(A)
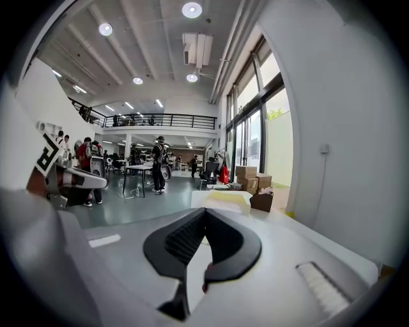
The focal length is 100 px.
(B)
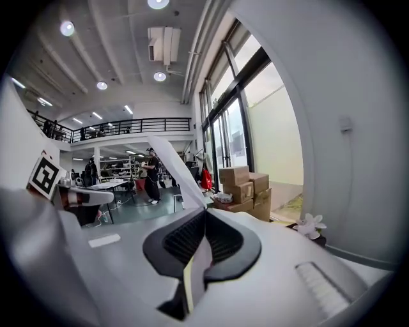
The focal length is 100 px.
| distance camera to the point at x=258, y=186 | 3.1 ft |
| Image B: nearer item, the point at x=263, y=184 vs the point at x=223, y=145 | The point at x=263, y=184 |
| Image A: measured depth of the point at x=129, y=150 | 16.2 ft |
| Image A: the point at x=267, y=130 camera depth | 5.8 ft |
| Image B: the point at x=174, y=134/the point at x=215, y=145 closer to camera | The point at x=215, y=145 |
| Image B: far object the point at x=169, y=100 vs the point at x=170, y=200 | The point at x=169, y=100 |
